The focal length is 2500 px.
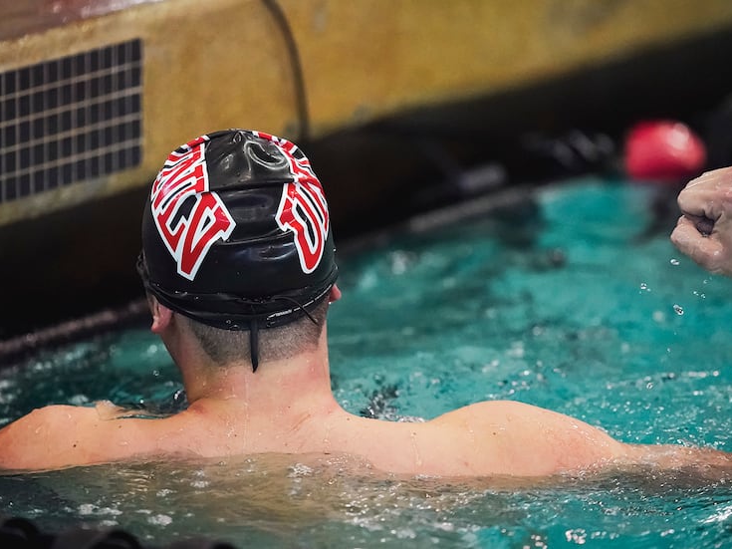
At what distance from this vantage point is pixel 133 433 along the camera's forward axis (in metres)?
5.91

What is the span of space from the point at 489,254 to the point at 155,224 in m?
5.60

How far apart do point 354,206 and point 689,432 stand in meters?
4.59

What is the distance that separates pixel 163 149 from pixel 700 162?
4334 millimetres

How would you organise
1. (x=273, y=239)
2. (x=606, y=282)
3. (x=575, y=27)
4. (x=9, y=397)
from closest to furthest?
(x=273, y=239) < (x=9, y=397) < (x=606, y=282) < (x=575, y=27)

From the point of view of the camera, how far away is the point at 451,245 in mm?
11530

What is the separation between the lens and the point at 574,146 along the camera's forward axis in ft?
43.2

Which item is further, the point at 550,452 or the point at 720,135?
the point at 720,135

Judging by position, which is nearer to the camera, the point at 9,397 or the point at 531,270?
the point at 9,397

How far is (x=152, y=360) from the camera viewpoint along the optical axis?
897cm

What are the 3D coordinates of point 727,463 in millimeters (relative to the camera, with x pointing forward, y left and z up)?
(6216, -899, -471)

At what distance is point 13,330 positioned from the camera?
9.37m

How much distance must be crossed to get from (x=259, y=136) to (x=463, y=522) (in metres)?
1.07

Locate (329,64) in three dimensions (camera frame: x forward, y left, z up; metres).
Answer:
(10.49, 0.15, 0.88)

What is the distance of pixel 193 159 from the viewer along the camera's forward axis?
19.2 ft

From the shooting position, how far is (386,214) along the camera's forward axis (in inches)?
476

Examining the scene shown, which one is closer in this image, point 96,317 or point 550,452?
point 550,452

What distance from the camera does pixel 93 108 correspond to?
28.9 feet

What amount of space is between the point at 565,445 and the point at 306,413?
0.64 meters

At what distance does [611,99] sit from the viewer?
1362cm

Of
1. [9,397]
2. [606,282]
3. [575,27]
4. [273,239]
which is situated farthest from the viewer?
[575,27]

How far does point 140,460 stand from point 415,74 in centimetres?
569

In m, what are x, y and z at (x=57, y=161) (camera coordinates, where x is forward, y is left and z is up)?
(8.77, 1.08, 0.39)
